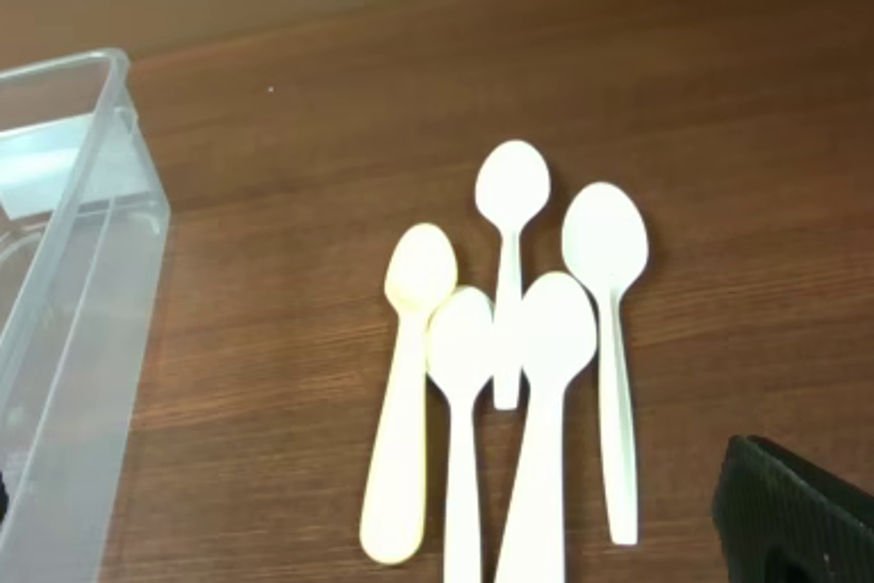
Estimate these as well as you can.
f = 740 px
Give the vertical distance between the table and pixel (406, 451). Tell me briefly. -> Pixel (406, 451) is 0.0 inches above the table.
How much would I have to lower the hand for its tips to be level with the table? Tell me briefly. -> The tool tip's height over the table is 6.3 inches.
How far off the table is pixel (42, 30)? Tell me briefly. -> Pixel (42, 30) is 1.4 inches above the table.
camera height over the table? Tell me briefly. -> The camera is 9.6 inches above the table.
